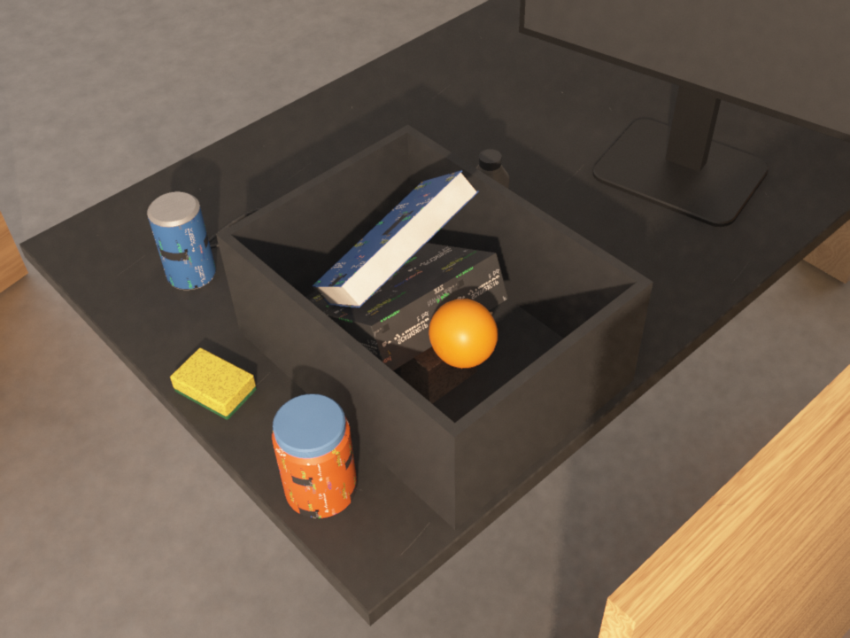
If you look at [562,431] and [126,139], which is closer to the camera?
[562,431]

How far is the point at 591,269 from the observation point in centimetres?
113.4

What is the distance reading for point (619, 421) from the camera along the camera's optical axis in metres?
2.241

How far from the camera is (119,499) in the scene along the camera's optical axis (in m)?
2.137

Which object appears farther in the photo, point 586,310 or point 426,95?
point 426,95

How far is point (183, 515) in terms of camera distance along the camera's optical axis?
210.6 centimetres

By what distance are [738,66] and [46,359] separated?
1787 mm

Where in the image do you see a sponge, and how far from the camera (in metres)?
[213,383], 1.186 metres

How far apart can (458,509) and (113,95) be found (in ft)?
8.258

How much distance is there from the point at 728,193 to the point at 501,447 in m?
0.607

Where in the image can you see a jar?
(314, 455)

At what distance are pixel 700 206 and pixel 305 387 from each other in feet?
2.035

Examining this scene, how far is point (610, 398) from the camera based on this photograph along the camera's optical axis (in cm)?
118.7

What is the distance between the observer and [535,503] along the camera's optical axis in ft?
6.894

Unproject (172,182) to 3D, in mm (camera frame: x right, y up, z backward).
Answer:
(-379, 204, -1488)

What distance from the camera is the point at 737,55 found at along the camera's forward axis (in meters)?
1.291

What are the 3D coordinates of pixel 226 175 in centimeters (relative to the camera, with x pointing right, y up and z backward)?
(-30.0, 21.7, -149.7)

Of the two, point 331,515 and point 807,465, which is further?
point 331,515

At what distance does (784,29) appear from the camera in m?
1.232
